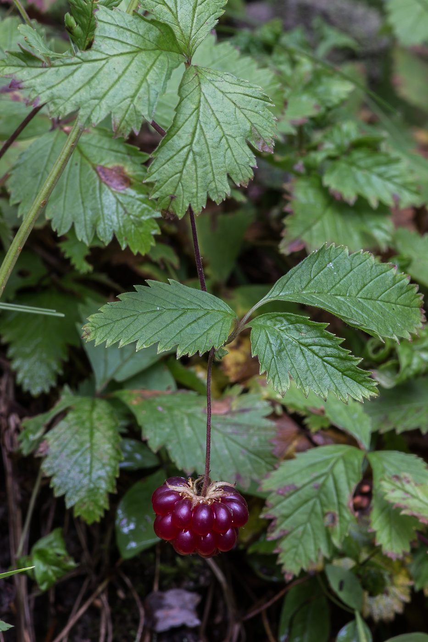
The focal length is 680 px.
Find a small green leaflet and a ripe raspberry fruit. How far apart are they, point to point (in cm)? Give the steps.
Small green leaflet: at (354, 291), depth ≈ 12.8 cm
Ripe raspberry fruit: at (198, 515), depth ≈ 11.6 cm
Gap across the image ≈ 4.9 cm
Depth gap = 12.8 - 11.6 = 1.2 cm
Straight-line distance = √(gap across the image² + depth gap²) = √(4.9² + 1.2²) = 5.0 cm
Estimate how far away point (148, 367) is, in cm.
18.1
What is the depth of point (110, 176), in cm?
14.7
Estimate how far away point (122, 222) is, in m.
0.14
